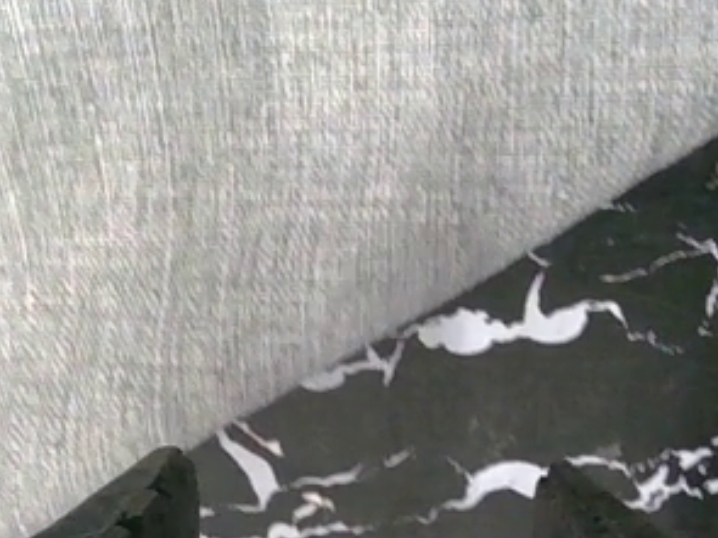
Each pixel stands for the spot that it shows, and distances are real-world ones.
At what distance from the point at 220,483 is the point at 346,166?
0.218 ft

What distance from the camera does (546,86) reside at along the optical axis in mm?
161

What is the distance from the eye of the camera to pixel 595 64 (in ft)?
0.523

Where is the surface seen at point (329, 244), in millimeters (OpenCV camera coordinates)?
(-5, -4, 170)

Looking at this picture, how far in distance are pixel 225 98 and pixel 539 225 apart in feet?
0.177

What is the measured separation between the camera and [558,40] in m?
0.158

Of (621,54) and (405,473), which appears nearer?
(621,54)

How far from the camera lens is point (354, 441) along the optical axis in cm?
19.0

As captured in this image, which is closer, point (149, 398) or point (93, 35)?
point (93, 35)

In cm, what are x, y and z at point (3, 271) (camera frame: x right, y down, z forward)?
(-5.8, 0.1, 17.2)

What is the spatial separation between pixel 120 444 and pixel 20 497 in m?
0.023

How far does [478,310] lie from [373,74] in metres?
0.045

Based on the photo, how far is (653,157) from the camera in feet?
0.550

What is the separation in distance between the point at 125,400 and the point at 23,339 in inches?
0.79

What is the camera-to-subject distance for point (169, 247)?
17.0 cm

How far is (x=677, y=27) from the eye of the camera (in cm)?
15.8

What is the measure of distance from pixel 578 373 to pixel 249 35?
0.081 metres

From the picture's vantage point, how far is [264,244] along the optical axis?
0.559 ft

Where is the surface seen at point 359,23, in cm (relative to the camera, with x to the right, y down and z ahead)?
(0.0, -3.5, 15.5)

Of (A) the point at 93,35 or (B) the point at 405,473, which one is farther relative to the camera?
(B) the point at 405,473

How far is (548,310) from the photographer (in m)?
0.180
